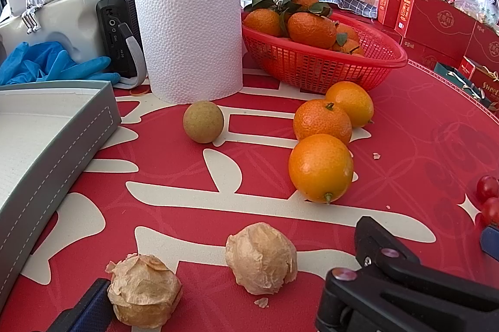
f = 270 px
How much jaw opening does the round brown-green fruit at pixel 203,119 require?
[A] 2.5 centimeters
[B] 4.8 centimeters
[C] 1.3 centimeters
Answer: A
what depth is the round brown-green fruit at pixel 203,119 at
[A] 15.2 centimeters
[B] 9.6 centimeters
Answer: A
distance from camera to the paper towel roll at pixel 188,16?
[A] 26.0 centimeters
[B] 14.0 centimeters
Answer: B
